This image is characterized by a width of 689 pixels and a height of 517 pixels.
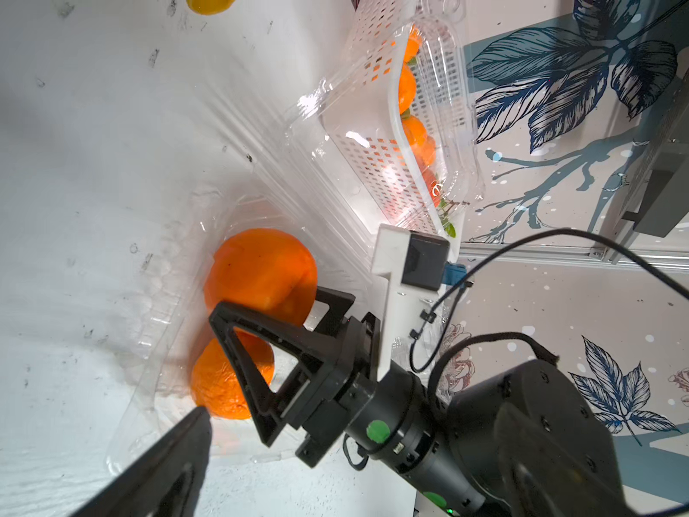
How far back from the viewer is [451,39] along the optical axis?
406 millimetres

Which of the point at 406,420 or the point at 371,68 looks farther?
the point at 371,68

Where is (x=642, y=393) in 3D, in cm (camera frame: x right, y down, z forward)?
(67.9, 28.9, 64.9)

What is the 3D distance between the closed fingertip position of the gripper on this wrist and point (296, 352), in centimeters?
7.2

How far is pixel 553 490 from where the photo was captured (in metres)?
0.068

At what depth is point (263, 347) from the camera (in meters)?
0.194

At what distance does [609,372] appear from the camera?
691mm

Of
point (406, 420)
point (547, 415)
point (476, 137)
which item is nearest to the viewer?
point (547, 415)

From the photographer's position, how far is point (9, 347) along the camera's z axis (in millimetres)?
138

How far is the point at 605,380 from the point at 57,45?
101.4 cm

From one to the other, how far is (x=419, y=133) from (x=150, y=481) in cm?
42.1

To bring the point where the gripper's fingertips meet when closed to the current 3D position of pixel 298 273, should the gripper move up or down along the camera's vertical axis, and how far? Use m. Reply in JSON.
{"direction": "up", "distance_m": 0.039}

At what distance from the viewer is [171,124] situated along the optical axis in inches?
7.45

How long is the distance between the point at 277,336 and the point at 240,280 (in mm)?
39

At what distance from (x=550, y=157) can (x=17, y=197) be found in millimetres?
726

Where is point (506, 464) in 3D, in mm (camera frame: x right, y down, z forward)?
(49, 58, 88)

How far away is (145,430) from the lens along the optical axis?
0.625 ft

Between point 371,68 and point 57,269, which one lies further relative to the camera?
point 371,68

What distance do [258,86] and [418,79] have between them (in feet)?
1.037

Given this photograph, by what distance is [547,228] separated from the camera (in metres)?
0.777

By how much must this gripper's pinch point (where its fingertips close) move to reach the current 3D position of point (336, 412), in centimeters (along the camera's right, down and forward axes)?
(-0.7, 3.1, 6.6)

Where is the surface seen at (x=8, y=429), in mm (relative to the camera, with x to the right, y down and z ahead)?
(-156, 74, 140)

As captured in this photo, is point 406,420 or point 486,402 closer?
point 486,402

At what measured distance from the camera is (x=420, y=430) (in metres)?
0.187

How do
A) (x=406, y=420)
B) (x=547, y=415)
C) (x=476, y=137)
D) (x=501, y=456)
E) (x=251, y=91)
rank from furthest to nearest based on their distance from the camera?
1. (x=476, y=137)
2. (x=251, y=91)
3. (x=406, y=420)
4. (x=547, y=415)
5. (x=501, y=456)

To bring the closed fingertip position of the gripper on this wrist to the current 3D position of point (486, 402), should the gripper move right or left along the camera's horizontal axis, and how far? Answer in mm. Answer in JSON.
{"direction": "right", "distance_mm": 78}

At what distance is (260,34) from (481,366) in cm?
89.0
